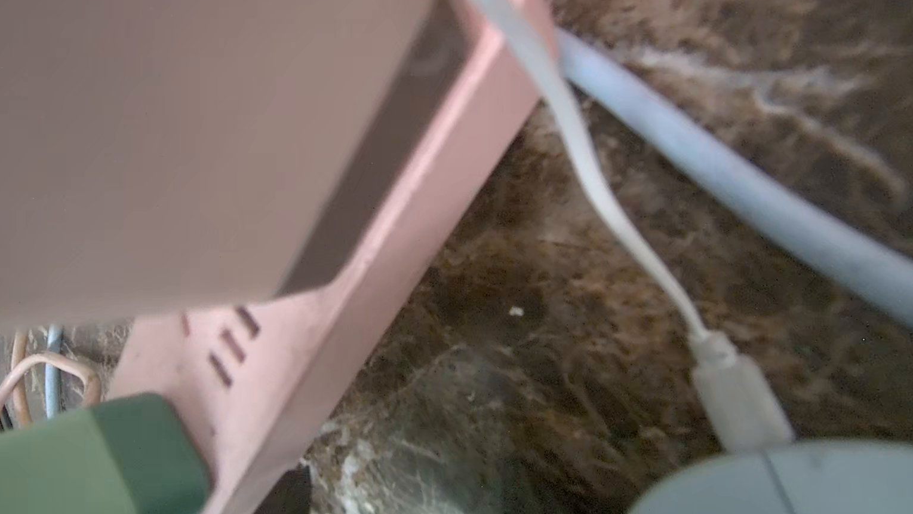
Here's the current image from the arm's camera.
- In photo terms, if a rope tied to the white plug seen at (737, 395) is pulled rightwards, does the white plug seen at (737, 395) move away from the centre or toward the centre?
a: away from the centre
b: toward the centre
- a
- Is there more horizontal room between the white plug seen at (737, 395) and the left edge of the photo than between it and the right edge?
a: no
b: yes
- b
